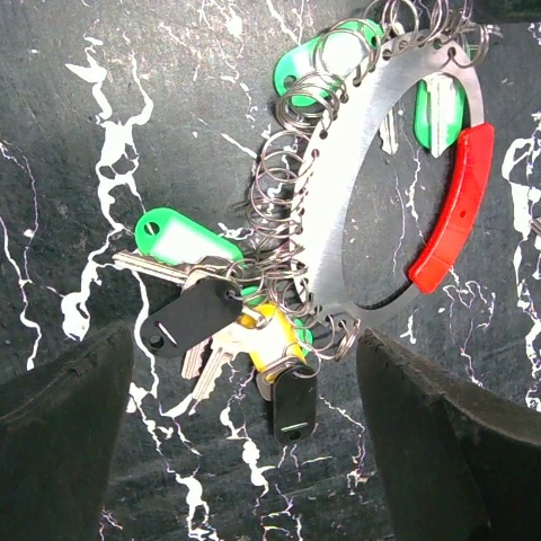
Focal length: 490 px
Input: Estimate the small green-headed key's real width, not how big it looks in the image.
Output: Around 2 centimeters.
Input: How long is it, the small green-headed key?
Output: Around 4 centimeters.
